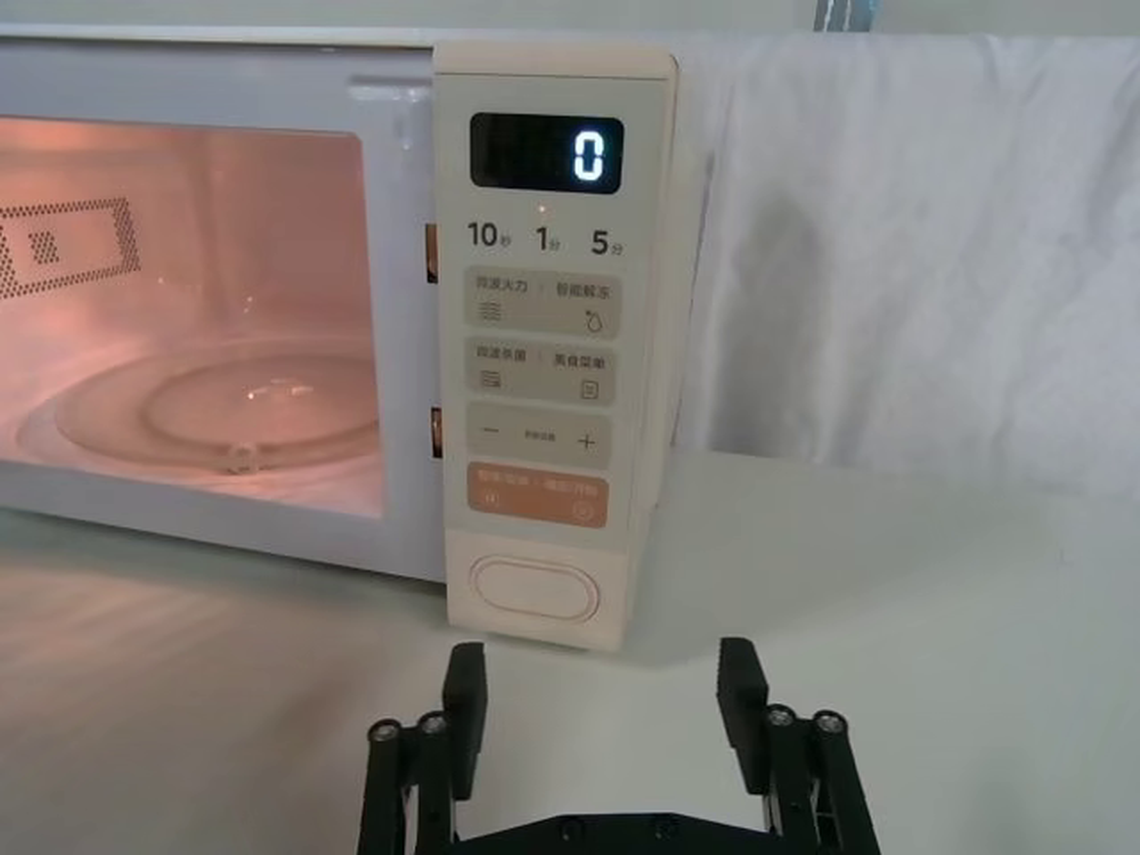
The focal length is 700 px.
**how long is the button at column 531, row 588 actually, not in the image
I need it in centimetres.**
5.8 centimetres

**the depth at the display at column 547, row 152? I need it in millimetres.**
234 millimetres

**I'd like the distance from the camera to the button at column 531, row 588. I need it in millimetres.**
305 millimetres

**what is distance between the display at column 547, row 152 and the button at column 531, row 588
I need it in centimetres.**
17.7 centimetres

